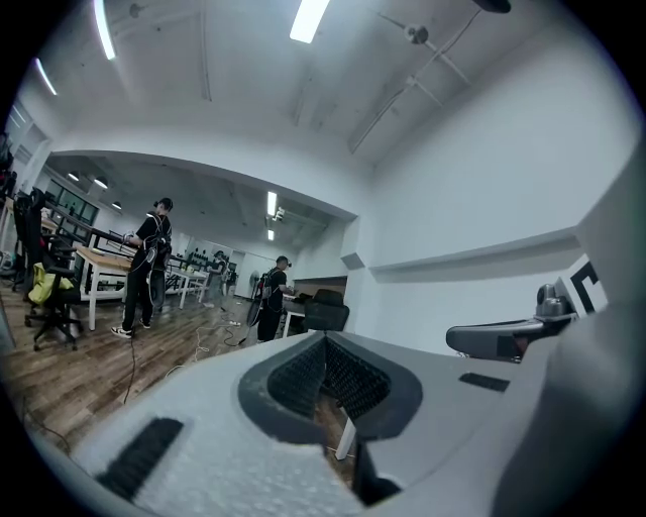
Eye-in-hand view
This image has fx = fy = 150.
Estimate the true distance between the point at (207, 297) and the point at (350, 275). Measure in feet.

approximately 12.6 ft

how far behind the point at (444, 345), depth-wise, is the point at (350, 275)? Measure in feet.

approximately 3.9 ft

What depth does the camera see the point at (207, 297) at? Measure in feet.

approximately 11.3 ft

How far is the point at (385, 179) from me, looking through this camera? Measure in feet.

approximately 5.9 ft

